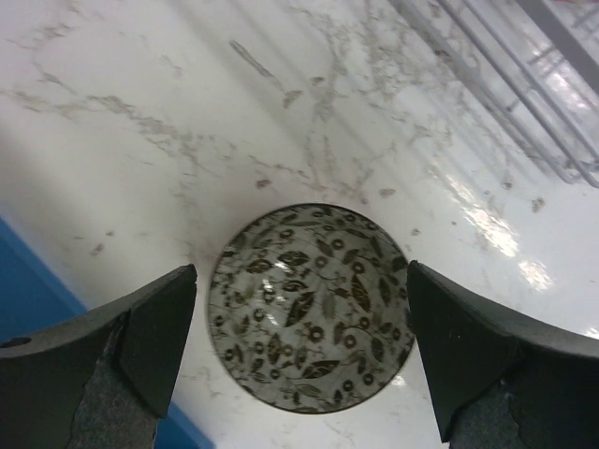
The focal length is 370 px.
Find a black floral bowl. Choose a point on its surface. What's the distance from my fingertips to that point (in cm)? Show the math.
Where the fingertips would meet: pixel (300, 271), depth ≈ 14.9 cm
Black floral bowl: pixel (311, 325), depth ≈ 24.7 cm
Ahead = object depth - fingertip depth = 24.7 - 14.9 = 9.8 cm
Right of the fingertips ≈ 0.6 cm
Down from the fingertips ≈ 4.8 cm
Distance = √(ahead² + right² + down²) = √(9.8² + 0.6² + 4.8²) = 10.9 cm
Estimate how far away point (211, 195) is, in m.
0.256
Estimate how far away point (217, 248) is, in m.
0.257
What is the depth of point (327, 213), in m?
0.203
